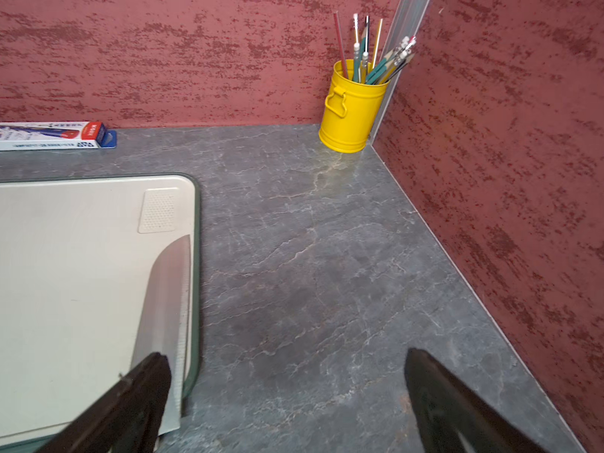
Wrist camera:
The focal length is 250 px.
What depth would a depth sensor at the camera report for pixel 111,230?
[a] 5 inches [b] 11 inches
-> b
How far away from the viewer does pixel 327,77 sit?
[a] 88 inches [b] 9 inches [c] 19 inches [d] 41 inches
-> c
What's the straight distance from pixel 5,166 over to pixel 450,396?
[a] 83 inches [b] 42 inches [c] 21 inches
-> c
Looking at this photo, would you say pixel 450,396 is nearer to the camera than pixel 303,302?
[a] Yes [b] No
-> a
From the camera, how far is pixel 263,267?
[a] 5 inches [b] 8 inches [c] 19 inches [d] 12 inches
-> d
Pixel 429,233 — depth?
[a] 15 inches [b] 10 inches
-> a
